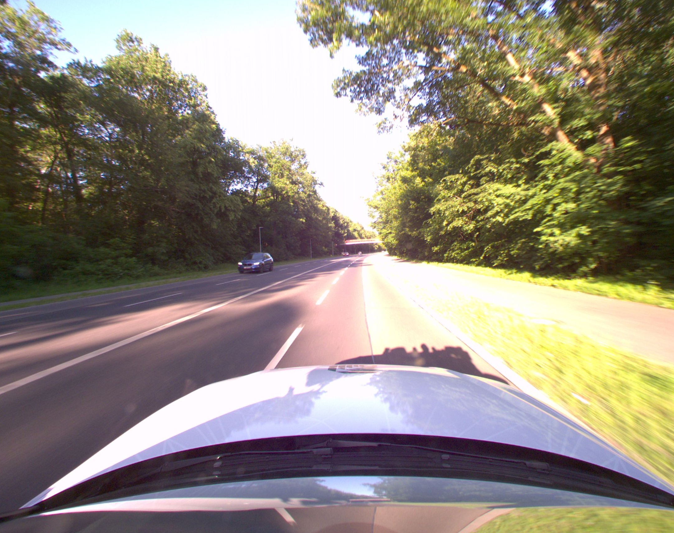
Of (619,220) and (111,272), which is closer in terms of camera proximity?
(619,220)

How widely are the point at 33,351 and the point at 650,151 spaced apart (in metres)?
17.6

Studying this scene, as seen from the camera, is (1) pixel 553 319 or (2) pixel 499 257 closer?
(1) pixel 553 319

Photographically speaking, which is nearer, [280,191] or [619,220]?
[619,220]

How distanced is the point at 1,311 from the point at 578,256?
1929 cm

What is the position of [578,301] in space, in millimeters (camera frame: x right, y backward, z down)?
(6359, -7738, 899)

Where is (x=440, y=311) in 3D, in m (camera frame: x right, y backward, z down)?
(2.59, -7.45, 1.09)

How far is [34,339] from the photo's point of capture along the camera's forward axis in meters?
5.98

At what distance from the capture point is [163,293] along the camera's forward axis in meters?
12.5

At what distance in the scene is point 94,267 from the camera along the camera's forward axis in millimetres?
18848

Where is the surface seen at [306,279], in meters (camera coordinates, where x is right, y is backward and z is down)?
(-1.70, -16.76, 0.72)

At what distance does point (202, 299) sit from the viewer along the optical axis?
34.8 ft

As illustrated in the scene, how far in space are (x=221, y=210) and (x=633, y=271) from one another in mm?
32047

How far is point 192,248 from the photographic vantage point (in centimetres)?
2923

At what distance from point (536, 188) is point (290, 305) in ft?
34.2

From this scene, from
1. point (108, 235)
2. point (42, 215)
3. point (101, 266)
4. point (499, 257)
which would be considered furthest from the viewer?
point (42, 215)

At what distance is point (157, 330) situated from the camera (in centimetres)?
639

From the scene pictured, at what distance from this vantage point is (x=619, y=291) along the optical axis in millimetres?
8042

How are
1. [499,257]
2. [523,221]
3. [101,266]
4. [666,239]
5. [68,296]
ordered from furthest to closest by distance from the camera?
[101,266] → [499,257] → [523,221] → [68,296] → [666,239]

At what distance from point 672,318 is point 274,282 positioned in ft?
46.3

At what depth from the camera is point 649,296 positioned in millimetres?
7240

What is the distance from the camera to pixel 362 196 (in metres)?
59.8

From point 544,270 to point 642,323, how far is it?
754 cm
